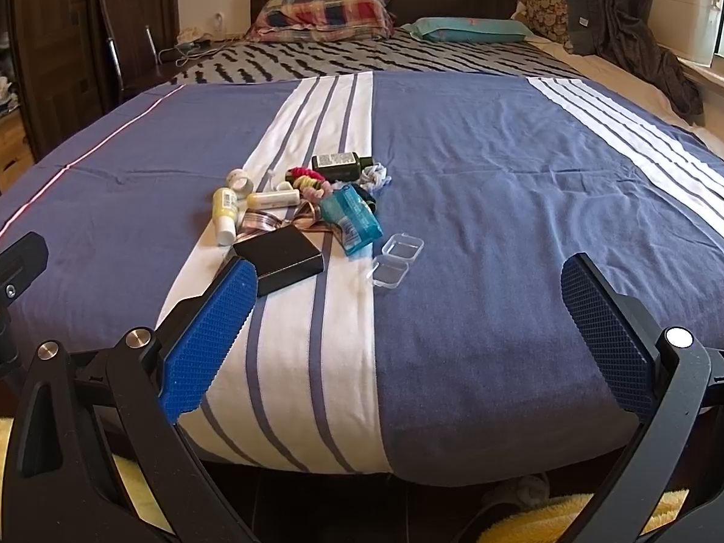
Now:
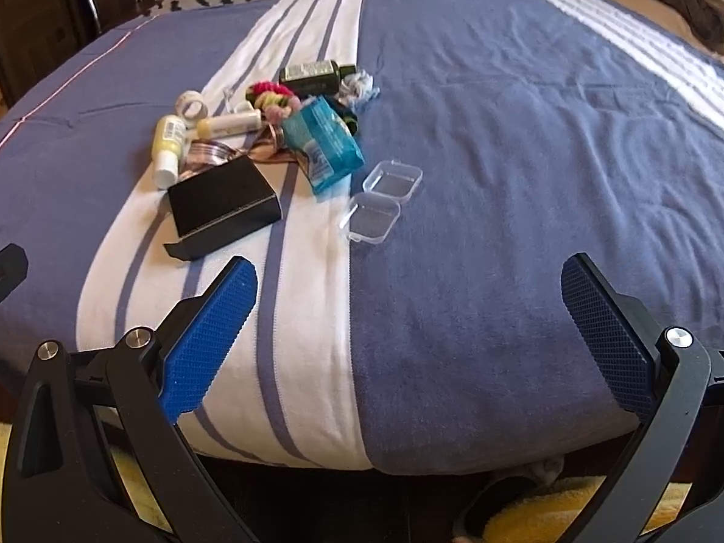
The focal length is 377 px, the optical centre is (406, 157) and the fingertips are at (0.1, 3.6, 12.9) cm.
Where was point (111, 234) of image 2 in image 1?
[181, 275]
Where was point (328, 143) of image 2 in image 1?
[357, 220]
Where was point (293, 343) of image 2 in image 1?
[336, 350]
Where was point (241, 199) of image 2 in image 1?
[295, 256]
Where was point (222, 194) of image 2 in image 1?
[280, 252]
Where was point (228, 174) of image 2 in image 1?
[282, 238]
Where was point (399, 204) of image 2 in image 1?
[408, 263]
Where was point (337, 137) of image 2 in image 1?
[363, 216]
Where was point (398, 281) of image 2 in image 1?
[407, 312]
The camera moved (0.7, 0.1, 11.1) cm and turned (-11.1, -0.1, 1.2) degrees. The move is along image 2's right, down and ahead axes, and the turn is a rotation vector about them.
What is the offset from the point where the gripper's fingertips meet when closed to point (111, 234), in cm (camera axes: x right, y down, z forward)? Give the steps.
Match in image 1: (181, 275)
Lens distortion: too large to triangulate
Depth ≈ 22.2 cm
Right of the camera ≈ -23.1 cm
Down from the camera ≈ 6.0 cm
From the fingertips = (right, down, depth) − fingertips = (-23.1, 6.0, 22.2) − (0.1, 3.6, 12.9) = (-23.2, 2.4, 9.3) cm
Would the fingertips close on that exact spot? no
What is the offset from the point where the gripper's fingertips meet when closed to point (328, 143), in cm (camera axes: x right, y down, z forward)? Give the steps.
Match in image 1: (357, 220)
Lens distortion: small
With the camera's turn undone = (357, 220) rotated by (11.1, 0.1, -1.2) degrees = (359, 147)
Shift in x = 359 − 328 = 31 px
Pixels from centre = 359 − 406 = -47 px
Depth = (focal length × move right − pixels from centre × move ahead) / shift = (377 × 0.7 − (-47) × 11.1) / 31 = (263.9 − (-521.7)) / 31 = 785.6 / 31 = 25.3 cm
Right of the camera = (x − centre x) × depth / focal length = (328 − 406) × 25.3 / 377 = -5.2 cm
Down from the camera = (y − centre y) × depth / focal length = (143 − 157) × 25.3 / 377 = -0.9 cm
From the fingertips = (right, down, depth) − fingertips = (-5.2, -0.9, 25.3) − (0.1, 3.6, 12.9) = (-5.3, -4.5, 12.4) cm
Would the fingertips close on that exact spot? no
